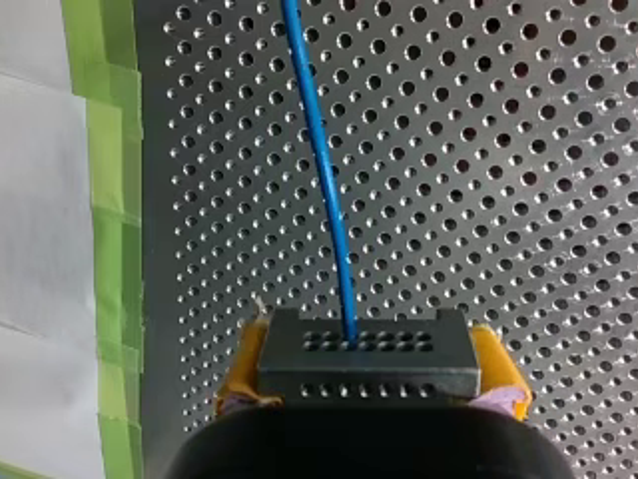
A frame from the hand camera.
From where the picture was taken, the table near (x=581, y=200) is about 0.35 m away.
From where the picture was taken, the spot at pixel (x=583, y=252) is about 0.37 m away.
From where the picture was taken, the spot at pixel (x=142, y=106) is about 0.41 m away.
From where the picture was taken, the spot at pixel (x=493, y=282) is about 0.39 m away.
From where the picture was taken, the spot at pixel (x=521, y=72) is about 0.33 m away.
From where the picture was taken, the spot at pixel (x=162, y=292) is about 0.48 m away.
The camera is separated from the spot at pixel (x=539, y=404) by 0.42 m.
